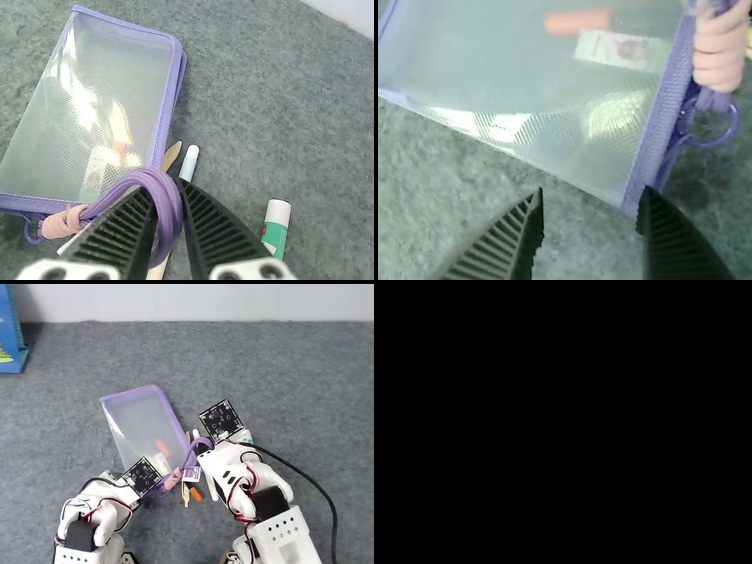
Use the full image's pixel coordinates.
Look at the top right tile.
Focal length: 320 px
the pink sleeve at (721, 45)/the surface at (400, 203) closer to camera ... the pink sleeve at (721, 45)
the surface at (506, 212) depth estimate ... 11.0 cm
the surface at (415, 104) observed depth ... 23.5 cm
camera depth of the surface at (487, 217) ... 20.0 cm
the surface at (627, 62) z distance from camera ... 17.1 cm
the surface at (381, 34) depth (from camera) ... 25.7 cm
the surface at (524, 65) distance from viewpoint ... 20.0 cm
